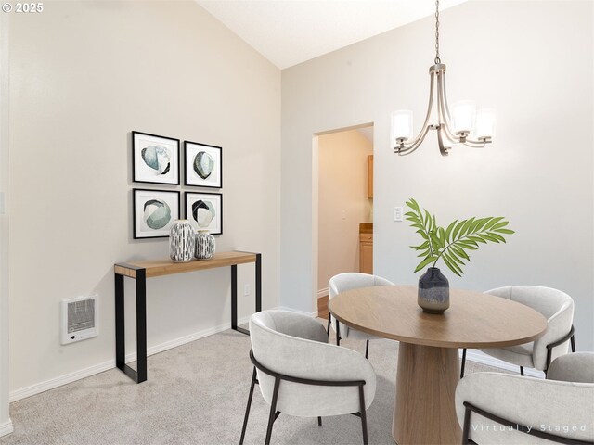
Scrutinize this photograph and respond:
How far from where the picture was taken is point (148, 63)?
2732 millimetres

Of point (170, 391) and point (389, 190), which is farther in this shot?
point (389, 190)

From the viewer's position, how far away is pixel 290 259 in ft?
12.7

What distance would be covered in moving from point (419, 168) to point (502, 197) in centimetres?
68

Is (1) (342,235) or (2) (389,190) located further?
(1) (342,235)

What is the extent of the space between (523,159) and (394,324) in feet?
6.02

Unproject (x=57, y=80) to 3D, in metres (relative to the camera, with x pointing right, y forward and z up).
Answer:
(-1.57, 2.25, 0.93)

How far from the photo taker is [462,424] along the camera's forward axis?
1.13 metres

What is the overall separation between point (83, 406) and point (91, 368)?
0.45 m

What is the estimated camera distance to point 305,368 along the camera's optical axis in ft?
4.17

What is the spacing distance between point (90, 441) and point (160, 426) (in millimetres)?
319

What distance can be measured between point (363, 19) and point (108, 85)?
2.15 m

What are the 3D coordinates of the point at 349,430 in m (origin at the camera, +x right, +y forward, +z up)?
(0.27, 1.79, -1.09)

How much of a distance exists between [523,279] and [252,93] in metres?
2.96

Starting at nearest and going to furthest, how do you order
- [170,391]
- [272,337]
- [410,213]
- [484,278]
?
[272,337] → [410,213] → [170,391] → [484,278]

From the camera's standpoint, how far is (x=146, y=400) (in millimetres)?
2074

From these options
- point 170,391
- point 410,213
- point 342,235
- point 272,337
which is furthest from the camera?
point 342,235

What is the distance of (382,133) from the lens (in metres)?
3.14

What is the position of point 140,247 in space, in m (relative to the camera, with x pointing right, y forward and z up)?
(-1.23, 2.72, -0.20)

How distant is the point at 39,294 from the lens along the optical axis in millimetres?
2188

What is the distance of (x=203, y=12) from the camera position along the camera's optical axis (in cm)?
312

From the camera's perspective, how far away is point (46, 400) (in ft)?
6.82

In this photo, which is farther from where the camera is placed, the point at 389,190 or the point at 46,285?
the point at 389,190
